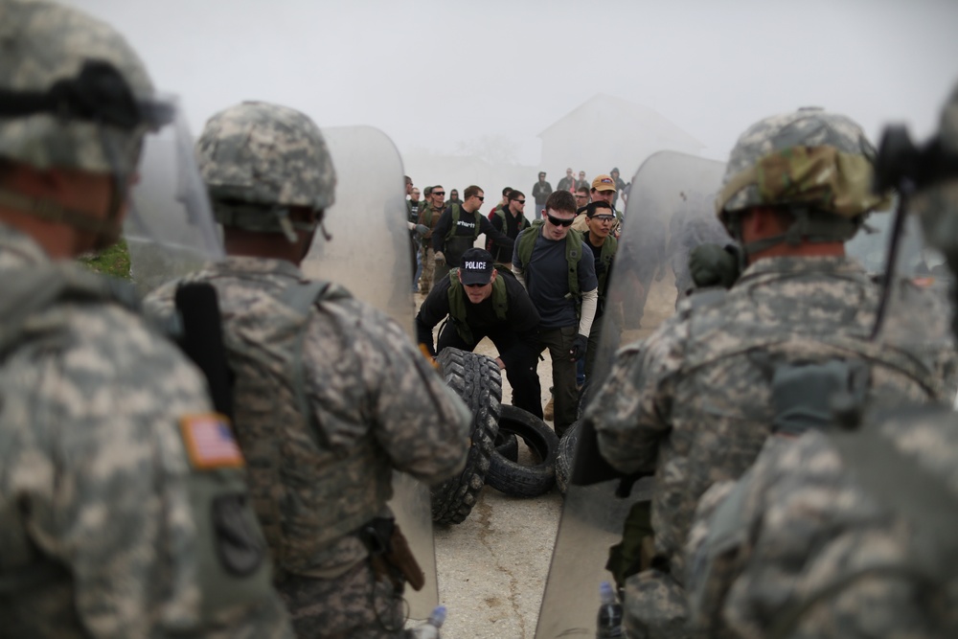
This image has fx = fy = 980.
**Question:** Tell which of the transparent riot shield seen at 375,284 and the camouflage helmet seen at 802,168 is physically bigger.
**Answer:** transparent riot shield

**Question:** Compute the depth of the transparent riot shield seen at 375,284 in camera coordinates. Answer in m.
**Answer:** 2.24

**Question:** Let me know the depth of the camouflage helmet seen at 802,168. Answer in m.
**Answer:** 1.72

